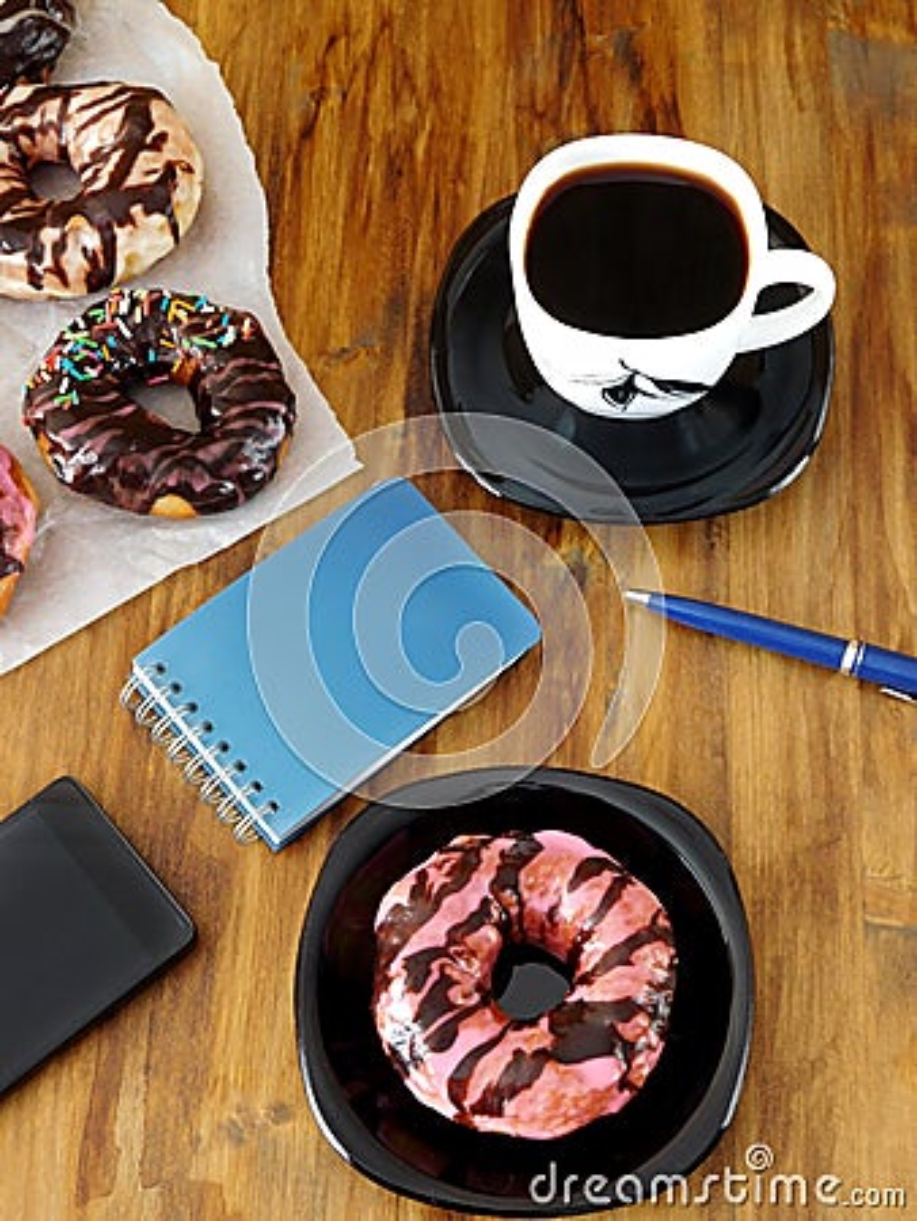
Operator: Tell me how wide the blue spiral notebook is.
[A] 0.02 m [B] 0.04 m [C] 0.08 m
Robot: C
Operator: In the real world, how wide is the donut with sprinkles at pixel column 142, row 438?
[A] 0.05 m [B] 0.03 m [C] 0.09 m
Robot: C
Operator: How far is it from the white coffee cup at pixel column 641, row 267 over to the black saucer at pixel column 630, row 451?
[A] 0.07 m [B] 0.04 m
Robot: A
